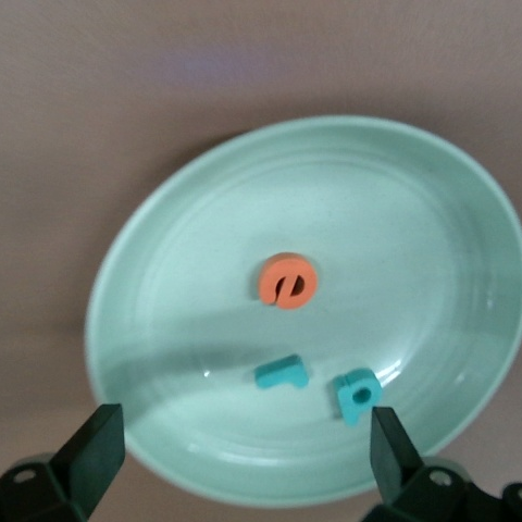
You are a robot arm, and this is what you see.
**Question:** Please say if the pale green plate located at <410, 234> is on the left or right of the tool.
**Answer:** I'd say right.

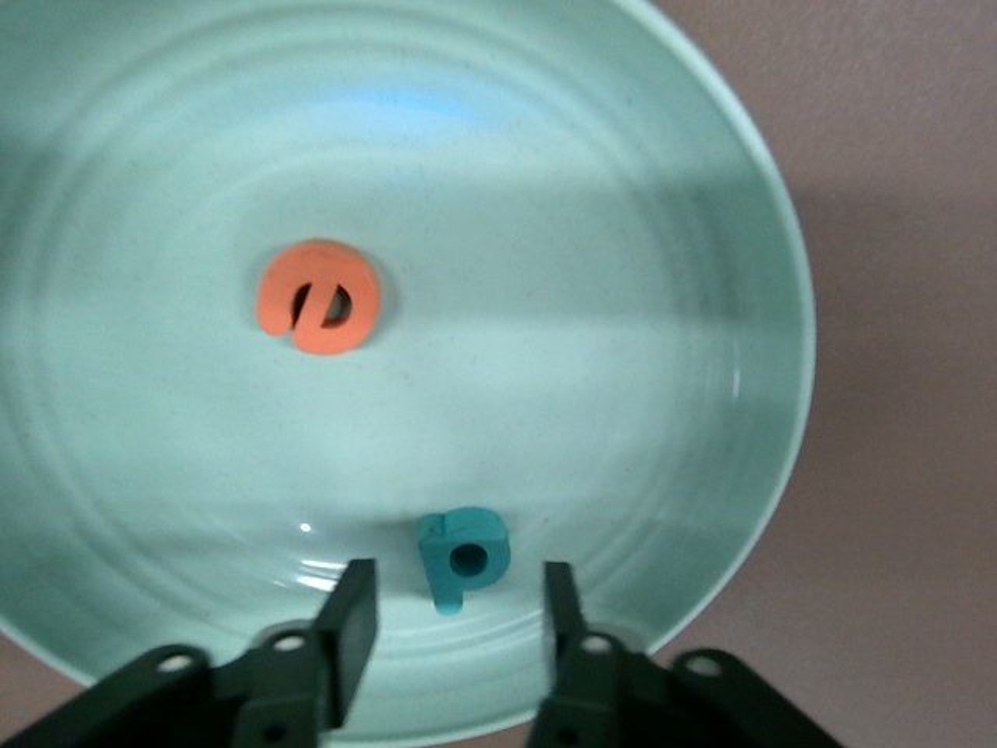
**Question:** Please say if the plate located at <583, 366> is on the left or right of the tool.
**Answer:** I'd say right.

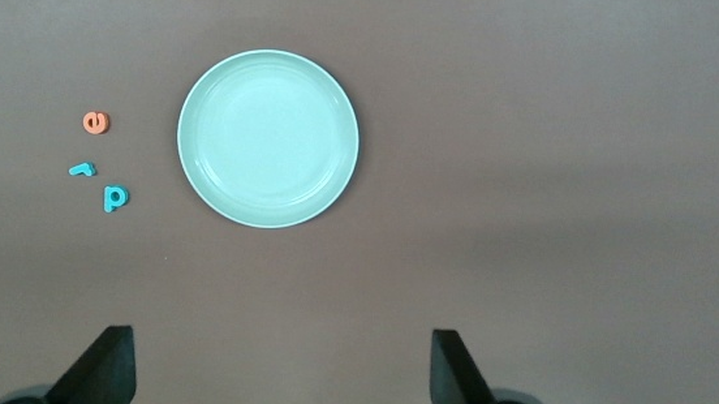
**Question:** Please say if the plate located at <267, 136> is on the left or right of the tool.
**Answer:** I'd say left.

